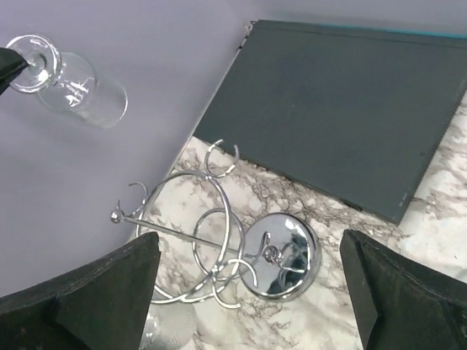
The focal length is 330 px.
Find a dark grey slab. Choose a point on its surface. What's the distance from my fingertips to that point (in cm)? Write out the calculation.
Where the fingertips would meet: at (252, 239), depth ≈ 14.9 cm
Dark grey slab: at (343, 109), depth ≈ 53.2 cm
Forward = object depth - fingertip depth = 53.2 - 14.9 = 38.3 cm
Right of the fingertips ≈ 13.3 cm
Down from the fingertips ≈ -15.9 cm
Straight-line distance = sqrt(forward^2 + right^2 + down^2) = sqrt(38.3^2 + 13.3^2 + (-15.9)^2) = 43.5 cm
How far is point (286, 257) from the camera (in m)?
0.525
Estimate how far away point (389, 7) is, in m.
0.513
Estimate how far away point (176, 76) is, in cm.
73.0
